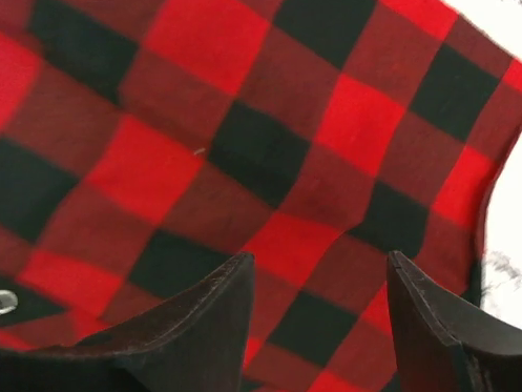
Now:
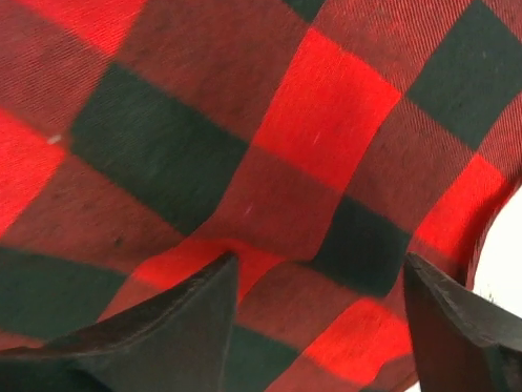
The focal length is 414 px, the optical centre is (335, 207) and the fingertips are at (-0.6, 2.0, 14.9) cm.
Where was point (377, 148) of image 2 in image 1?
[395, 145]
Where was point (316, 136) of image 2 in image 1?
[352, 138]
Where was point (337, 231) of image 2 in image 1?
[376, 206]
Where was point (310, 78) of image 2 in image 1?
[345, 102]
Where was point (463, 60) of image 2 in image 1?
[443, 82]
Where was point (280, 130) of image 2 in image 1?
[330, 137]
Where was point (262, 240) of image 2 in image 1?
[324, 218]
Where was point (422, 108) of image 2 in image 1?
[421, 117]
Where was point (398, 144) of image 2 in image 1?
[409, 141]
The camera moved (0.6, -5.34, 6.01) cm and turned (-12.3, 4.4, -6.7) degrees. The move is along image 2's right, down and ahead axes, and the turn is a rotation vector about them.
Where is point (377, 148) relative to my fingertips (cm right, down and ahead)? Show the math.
Match in image 1: (395, 145)
Lens distortion: small
With the camera's turn undone = (395, 145) rotated by (12.3, -4.4, 6.7) degrees = (378, 57)
Parallax in y = 57 - 148 = -91 px
Pixels from centre = 57 - 207 = -150 px
Depth = (focal length × move down - pixels from centre × move ahead) / parallax = (414 × (-5.34) - (-150) × 6.01) / (-91) = (-2210.76 - (-901.5)) / (-91) = -1309.26 / (-91) = 14.4 cm
Right of the camera = (x - centre x) × depth / focal length = (377 - 335) × 14.4 / 414 = 1.5 cm
Down from the camera = (y - centre y) × depth / focal length = (148 - 207) × 14.4 / 414 = -2.1 cm
Offset = (right, down, depth) - fingertips = (1.5, -2.1, 14.4) - (-0.6, 2.0, 14.9) = (2.1, -4.1, -0.5) cm
Between the fingers? no
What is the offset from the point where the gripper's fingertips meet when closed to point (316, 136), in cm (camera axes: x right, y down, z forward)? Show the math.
Match in image 1: (352, 138)
Lens distortion: small
With the camera's turn undone = (352, 138) rotated by (12.3, -4.4, 6.7) degrees = (334, 43)
Parallax in y = 43 - 136 = -93 px
Pixels from centre = 43 - 207 = -164 px
Depth = (focal length × move down - pixels from centre × move ahead) / parallax = (414 × (-5.34) - (-164) × 6.01) / (-93) = (-2210.76 - (-985.64)) / (-93) = -1225.12 / (-93) = 13.2 cm
Right of the camera = (x - centre x) × depth / focal length = (316 - 335) × 13.2 / 414 = -0.6 cm
Down from the camera = (y - centre y) × depth / focal length = (136 - 207) × 13.2 / 414 = -2.3 cm
Offset = (right, down, depth) - fingertips = (-0.6, -2.3, 13.2) - (-0.6, 2.0, 14.9) = (0.0, -4.3, -1.7) cm
Between the fingers? no
